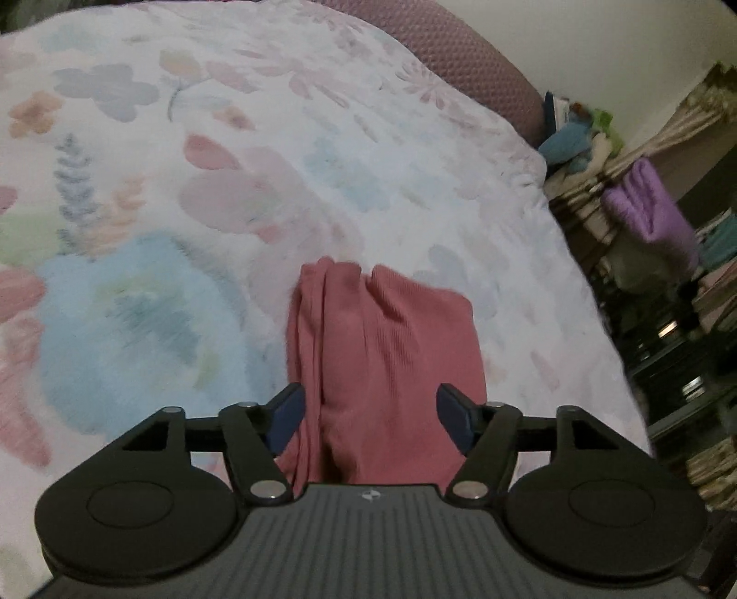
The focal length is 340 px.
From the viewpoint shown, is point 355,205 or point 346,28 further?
point 346,28

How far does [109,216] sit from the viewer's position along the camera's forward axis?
0.207 m

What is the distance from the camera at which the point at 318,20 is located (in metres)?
1.119

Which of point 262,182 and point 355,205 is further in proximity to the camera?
point 355,205

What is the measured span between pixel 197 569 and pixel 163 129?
41.0 centimetres

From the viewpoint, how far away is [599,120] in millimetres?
1665

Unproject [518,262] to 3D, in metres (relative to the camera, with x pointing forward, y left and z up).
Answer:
(0.760, -0.353, 0.111)

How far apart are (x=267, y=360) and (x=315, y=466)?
3.39 inches

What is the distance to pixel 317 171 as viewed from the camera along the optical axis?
441mm

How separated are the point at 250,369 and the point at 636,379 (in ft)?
10.688

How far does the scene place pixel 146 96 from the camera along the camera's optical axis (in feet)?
1.007

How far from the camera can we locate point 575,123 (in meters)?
1.661

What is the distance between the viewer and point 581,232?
1.626 meters

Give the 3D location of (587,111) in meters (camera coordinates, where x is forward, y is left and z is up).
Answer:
(1.659, -1.441, 1.313)

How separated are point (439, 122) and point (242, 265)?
48.81 inches

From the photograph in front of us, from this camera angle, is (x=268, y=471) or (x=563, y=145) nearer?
(x=268, y=471)

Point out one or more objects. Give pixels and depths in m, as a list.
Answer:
- dotted mauve pillow [461,69]: 1.512 m
- floral blanket [194,194]: 0.274 m
- purple cloth [650,217]: 1.260 m
- folded pink garment [387,364]: 0.258 m

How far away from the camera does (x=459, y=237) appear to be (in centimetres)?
61.0
